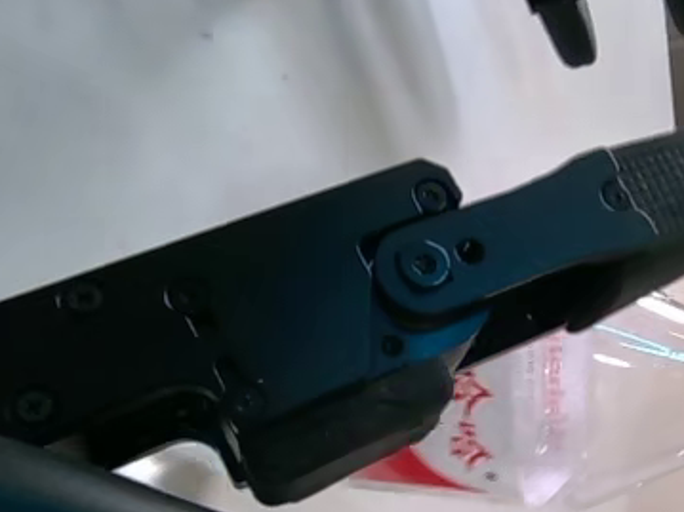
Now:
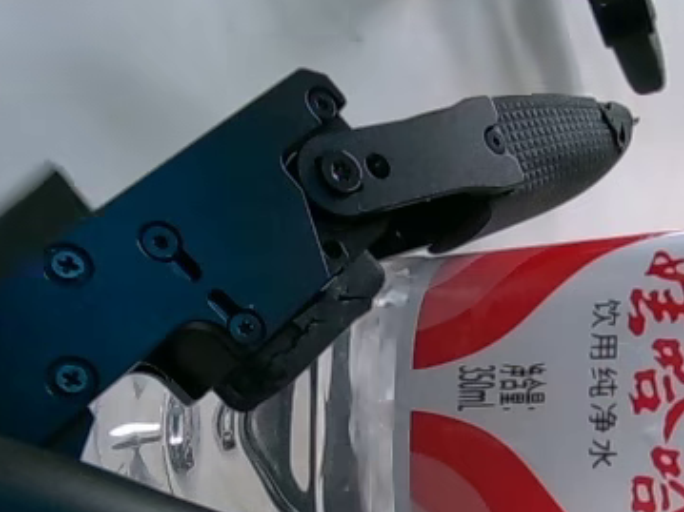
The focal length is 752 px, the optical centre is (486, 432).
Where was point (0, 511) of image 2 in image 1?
on the gripper
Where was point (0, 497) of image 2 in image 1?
on the gripper
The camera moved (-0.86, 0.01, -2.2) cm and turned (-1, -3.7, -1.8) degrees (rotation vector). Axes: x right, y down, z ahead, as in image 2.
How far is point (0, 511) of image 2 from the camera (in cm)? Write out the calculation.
In image 1: it moves with the camera, so can't triangulate
Estimated depth ≈ 5.0 cm
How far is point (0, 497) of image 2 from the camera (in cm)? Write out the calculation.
In image 1: it moves with the camera, so can't triangulate
Estimated depth ≈ 5.1 cm
